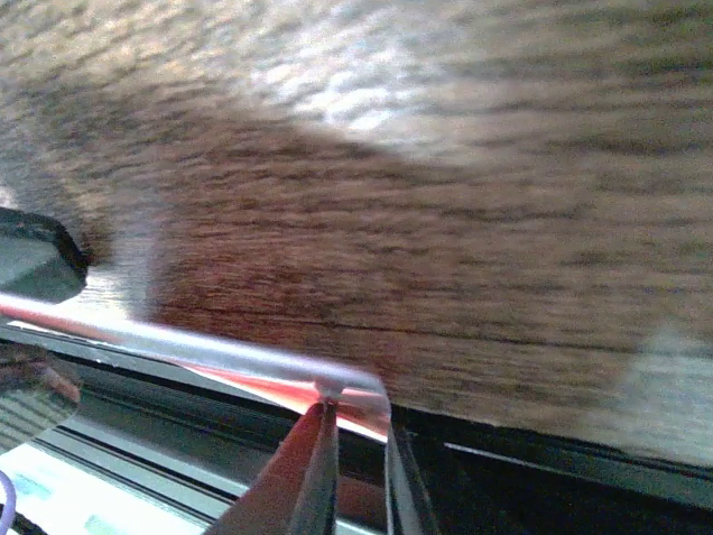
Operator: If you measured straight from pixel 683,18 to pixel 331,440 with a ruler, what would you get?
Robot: My estimate is 74 millimetres.
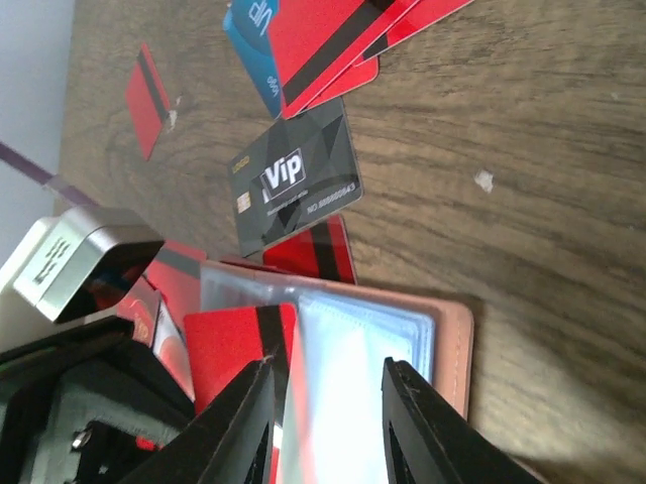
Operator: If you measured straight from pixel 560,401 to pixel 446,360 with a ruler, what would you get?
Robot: My estimate is 30 millimetres.
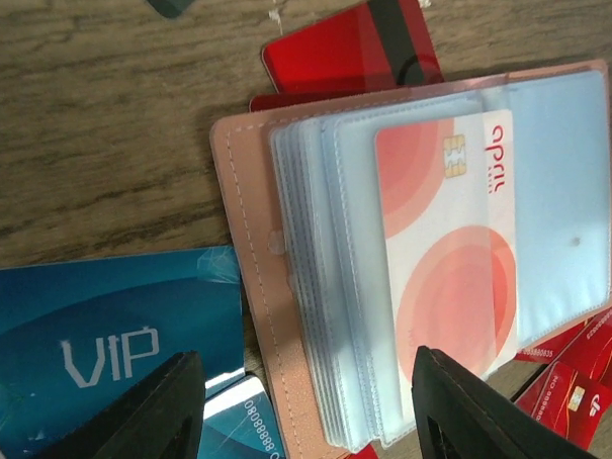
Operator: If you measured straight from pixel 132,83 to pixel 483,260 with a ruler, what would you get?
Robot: My estimate is 109 millimetres.
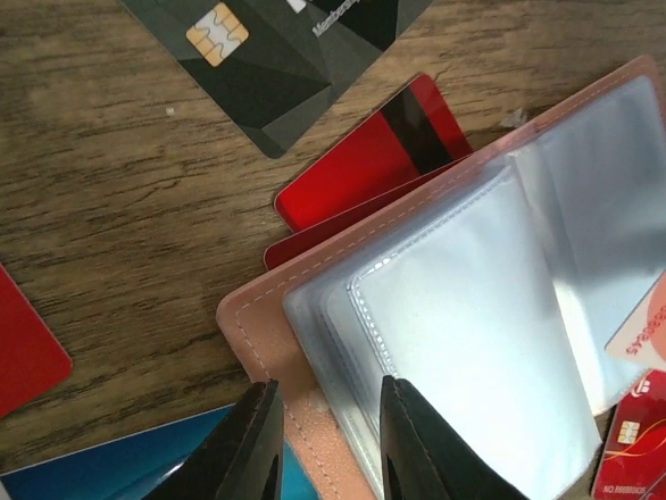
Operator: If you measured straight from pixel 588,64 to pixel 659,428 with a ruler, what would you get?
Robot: My estimate is 143 millimetres.
